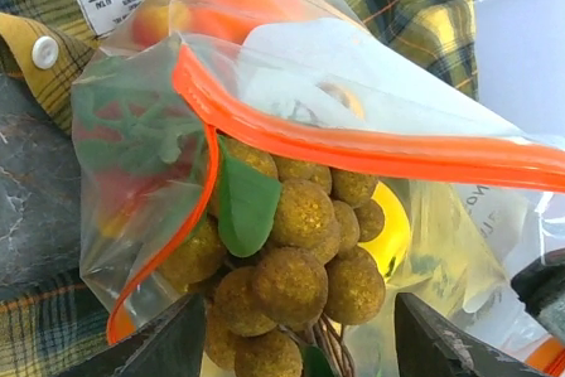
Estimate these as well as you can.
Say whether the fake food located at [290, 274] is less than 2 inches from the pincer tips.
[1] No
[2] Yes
2
